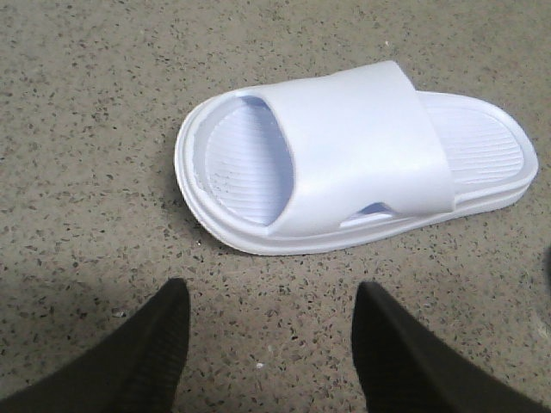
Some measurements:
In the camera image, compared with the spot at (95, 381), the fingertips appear higher.
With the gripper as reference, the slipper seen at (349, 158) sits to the right.
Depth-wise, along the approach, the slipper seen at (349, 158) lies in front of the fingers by 9cm.
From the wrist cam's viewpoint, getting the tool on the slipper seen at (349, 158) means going up.
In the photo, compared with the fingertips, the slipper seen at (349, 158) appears higher.
